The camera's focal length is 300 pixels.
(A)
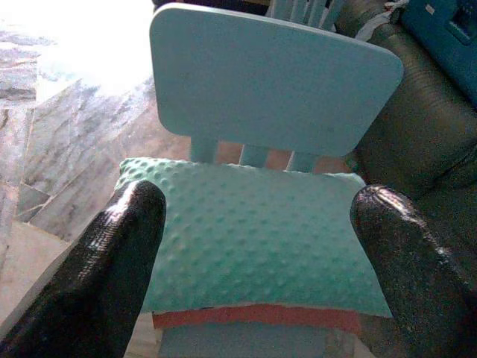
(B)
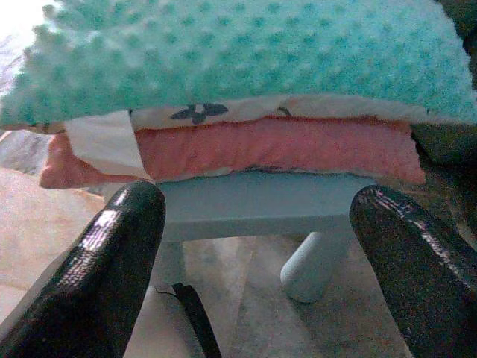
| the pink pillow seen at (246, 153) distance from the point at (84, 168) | 138 millimetres |
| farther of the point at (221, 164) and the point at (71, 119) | the point at (221, 164) |
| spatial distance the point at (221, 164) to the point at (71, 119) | 130 millimetres |
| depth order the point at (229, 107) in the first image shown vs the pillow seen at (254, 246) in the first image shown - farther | the point at (229, 107) in the first image shown |
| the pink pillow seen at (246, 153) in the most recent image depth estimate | 287 millimetres |
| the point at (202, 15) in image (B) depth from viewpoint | 233 millimetres |
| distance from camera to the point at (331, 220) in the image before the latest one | 457 millimetres |
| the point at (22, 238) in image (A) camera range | 834 millimetres |
